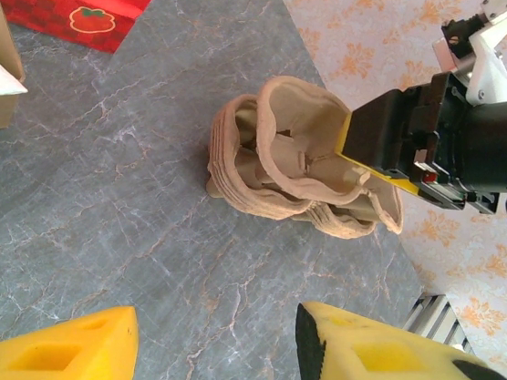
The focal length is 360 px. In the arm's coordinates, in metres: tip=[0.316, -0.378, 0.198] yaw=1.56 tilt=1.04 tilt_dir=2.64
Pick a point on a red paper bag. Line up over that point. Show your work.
Red paper bag: at (90, 8)
Where the gripper would land: (42, 336)
Gap right in the image ≈ -0.018 m (measured in the arm's xy plane; from this camera angle, the point appears right of the landing spot)
Gap up in the image ≈ 0.229 m
Image right, in the arm's axes = (cos(yaw), sin(yaw)) = (cos(1.56), sin(1.56)) = (0.011, 1.000)
Image up, in the arm's axes = (-sin(yaw), cos(yaw)) = (-1.000, 0.011)
Move = gap right · image right + gap up · image up = -0.018 · (0.011, 1.000) + 0.229 · (-1.000, 0.011) = (-0.229, -0.015) m
Target = tip + move = (0.316, -0.378) + (-0.229, -0.015) = (0.087, -0.393) m
Distance to move = √((-0.229)² + (-0.015)²) = 0.229 m
Lined up before moving (within 0.02 m)? 0.229 ≥ 0.02, so no
